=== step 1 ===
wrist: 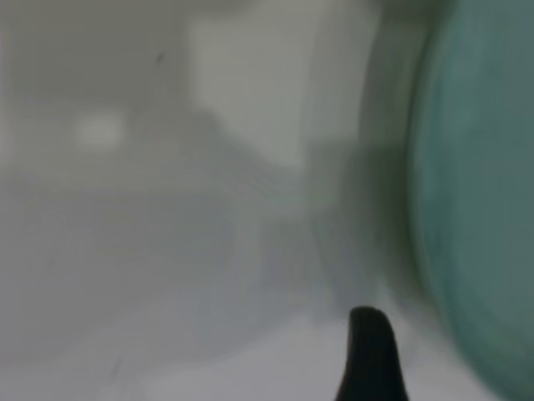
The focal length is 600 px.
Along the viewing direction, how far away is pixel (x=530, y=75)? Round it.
As far as I can tell, pixel (x=530, y=75) is 7 inches from the camera.
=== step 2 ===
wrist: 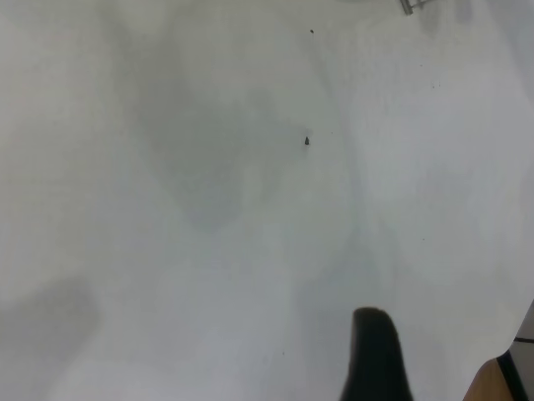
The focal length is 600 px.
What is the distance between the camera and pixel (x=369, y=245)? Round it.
From where the picture was taken, pixel (x=369, y=245) is about 15 inches away.
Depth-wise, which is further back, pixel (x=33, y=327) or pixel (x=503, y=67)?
Of pixel (x=33, y=327) and pixel (x=503, y=67), the one sitting further away is pixel (x=503, y=67).
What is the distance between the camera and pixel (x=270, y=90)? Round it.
The estimated depth of pixel (x=270, y=90) from the camera is 13 inches.
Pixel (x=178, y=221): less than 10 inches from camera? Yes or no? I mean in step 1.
yes
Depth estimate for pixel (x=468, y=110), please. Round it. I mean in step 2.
Pixel (x=468, y=110) lies at roughly 19 inches from the camera.
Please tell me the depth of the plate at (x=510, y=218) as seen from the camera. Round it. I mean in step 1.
The picture puts the plate at (x=510, y=218) at a depth of 8 inches.
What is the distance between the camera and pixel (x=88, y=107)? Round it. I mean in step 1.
Pixel (x=88, y=107) sits 6 inches from the camera.
